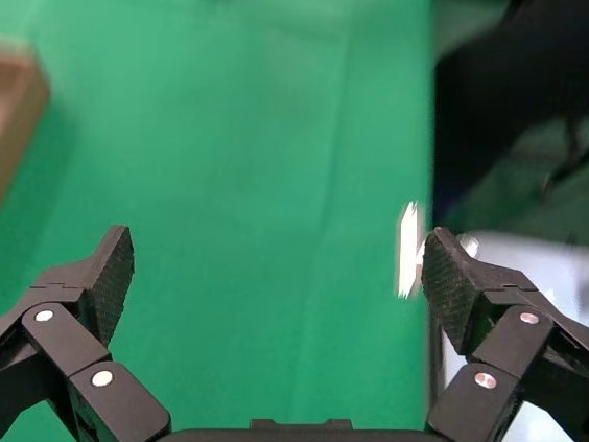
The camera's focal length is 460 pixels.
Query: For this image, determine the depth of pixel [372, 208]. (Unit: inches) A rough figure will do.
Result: 17 inches
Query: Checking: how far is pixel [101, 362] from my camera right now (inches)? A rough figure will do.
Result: 4 inches
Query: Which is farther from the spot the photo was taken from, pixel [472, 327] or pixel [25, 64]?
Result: pixel [25, 64]
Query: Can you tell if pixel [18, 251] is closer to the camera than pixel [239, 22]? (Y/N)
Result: Y
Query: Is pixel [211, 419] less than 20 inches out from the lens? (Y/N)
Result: Y
